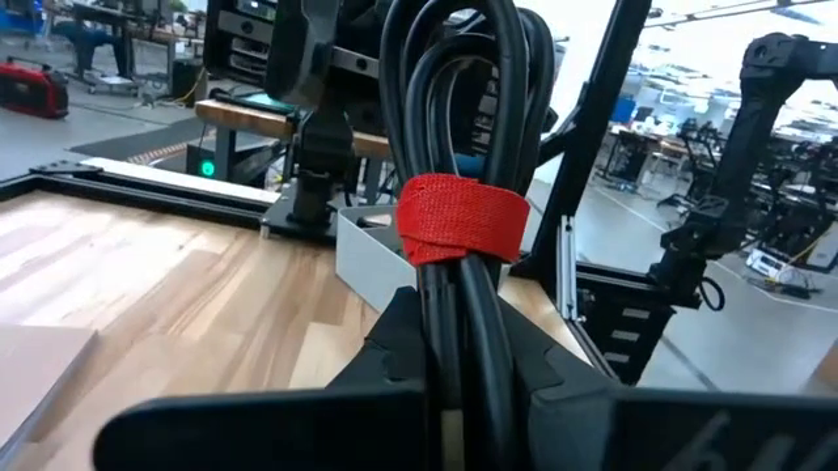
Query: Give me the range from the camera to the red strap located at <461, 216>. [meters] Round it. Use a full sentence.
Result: Looking through the camera, the red strap located at <461, 216> is about 0.09 m away.
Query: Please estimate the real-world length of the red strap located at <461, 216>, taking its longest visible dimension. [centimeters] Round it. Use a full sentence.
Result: A ruler laid along the red strap located at <461, 216> would read about 3 cm.
